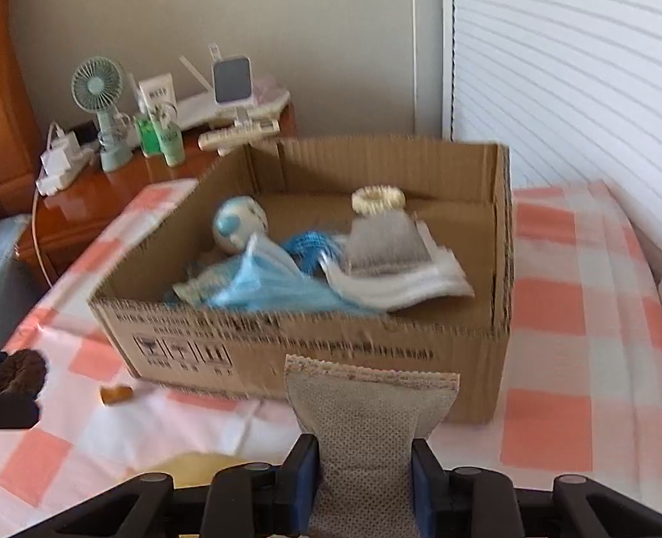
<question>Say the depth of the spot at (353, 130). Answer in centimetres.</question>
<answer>Somewhere near 107.7 cm.</answer>
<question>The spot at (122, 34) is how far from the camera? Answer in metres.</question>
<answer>Around 0.856 m.</answer>
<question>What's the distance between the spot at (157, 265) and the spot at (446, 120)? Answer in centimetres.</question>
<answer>Just about 84.9 cm.</answer>
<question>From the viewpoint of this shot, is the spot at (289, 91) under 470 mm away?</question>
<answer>Nope.</answer>
